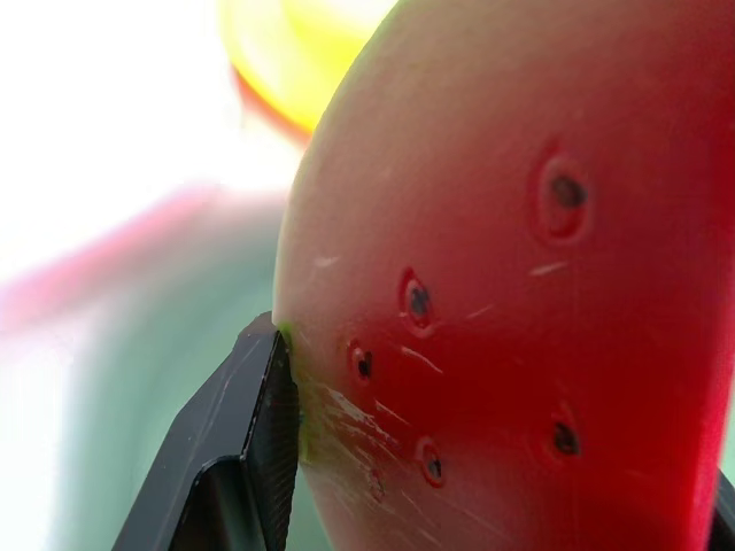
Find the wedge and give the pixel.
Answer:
(517, 287)

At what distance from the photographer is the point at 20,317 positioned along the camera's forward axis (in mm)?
136

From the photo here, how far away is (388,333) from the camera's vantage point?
0.222ft

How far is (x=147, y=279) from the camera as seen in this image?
0.149 metres

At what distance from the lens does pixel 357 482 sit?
83 millimetres

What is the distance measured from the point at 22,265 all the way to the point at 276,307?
106 millimetres

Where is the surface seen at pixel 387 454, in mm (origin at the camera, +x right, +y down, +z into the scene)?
(3, 29, 75)

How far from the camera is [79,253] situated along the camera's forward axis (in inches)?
5.86

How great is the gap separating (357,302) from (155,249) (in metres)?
0.111

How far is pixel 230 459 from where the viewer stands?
6.2 centimetres

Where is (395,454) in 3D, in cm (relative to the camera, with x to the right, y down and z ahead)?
(0.4, 2.9, 7.3)

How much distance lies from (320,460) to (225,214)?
0.110m

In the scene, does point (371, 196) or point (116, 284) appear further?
point (116, 284)

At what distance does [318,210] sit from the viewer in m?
0.078

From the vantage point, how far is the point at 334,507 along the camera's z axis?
0.090m

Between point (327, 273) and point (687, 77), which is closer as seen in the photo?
point (687, 77)
